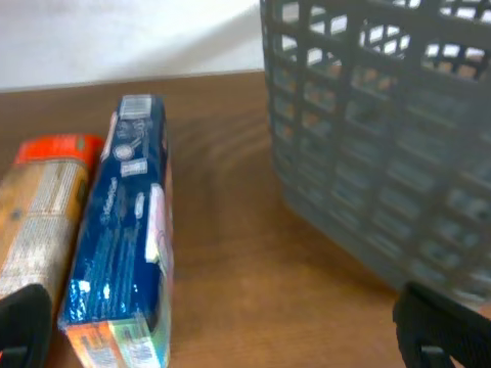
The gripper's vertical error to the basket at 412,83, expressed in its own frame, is 4.6 cm up.
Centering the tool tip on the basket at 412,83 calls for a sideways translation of 8.6 cm to the right.
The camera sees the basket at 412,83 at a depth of 15.7 cm.
